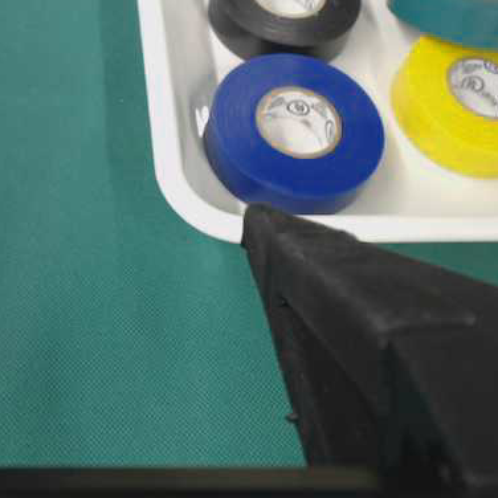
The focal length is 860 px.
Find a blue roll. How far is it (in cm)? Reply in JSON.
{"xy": [293, 137], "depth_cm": 38.1}
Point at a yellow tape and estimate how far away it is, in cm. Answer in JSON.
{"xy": [484, 113], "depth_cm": 41.0}
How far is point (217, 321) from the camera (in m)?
0.333
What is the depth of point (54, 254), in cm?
34.0
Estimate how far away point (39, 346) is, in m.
0.319
